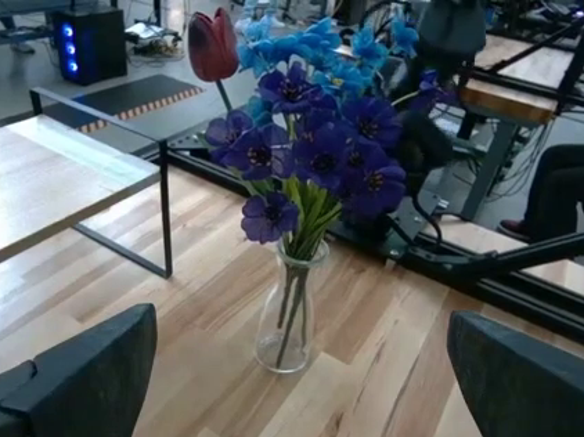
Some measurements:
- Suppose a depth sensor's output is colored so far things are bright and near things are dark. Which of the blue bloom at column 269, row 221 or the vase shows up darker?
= the blue bloom
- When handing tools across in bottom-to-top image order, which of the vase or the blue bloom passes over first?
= the vase
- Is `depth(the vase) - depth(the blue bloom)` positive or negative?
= positive
